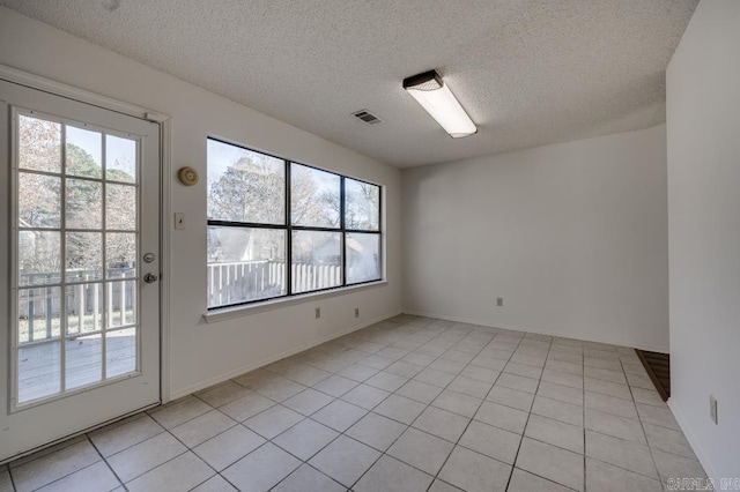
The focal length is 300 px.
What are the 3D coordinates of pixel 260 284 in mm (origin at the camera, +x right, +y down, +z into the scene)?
(-1159, 411, 3154)

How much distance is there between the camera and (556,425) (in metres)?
2.02

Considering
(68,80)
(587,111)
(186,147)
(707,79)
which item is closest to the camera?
(707,79)

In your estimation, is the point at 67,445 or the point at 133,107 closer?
the point at 67,445

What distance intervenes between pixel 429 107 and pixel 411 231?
2.67 metres

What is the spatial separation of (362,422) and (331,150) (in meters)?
3.09

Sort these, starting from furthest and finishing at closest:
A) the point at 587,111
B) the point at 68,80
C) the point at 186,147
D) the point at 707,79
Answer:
1. the point at 587,111
2. the point at 186,147
3. the point at 68,80
4. the point at 707,79

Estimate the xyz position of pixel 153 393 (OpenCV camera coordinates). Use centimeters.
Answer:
(-164, 112, 225)

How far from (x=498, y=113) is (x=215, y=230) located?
9.87 feet

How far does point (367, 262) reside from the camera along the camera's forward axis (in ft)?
15.7

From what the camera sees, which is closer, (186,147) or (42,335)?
(42,335)

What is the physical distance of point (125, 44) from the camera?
6.56ft

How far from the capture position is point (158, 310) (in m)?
2.29

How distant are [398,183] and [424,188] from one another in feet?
1.64

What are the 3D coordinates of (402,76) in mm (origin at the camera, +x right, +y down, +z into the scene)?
(260, -1335, 2344)

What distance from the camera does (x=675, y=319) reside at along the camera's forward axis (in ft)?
6.96

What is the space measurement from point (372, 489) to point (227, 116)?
9.94ft

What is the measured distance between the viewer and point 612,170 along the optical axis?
362 cm

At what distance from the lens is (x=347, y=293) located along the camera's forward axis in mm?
4098

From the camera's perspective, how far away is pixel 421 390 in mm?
2504

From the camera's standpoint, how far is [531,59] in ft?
7.04

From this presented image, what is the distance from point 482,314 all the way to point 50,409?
453cm

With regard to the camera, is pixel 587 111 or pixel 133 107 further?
pixel 587 111
